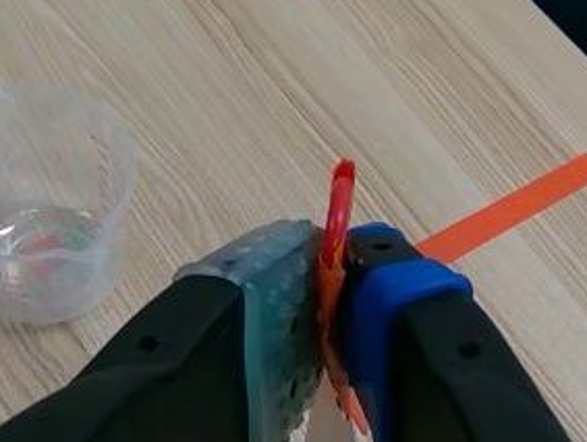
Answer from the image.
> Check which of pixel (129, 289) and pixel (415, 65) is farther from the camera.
pixel (415, 65)
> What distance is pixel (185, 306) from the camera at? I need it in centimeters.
~10.0 cm
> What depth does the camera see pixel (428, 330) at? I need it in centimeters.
~9.4 cm
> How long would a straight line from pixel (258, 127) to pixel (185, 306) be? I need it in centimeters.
~41.0 cm
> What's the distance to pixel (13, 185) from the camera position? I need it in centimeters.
~44.5 cm
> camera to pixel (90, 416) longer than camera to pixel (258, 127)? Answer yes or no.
no
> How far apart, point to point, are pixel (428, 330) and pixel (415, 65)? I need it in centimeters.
~47.4 cm
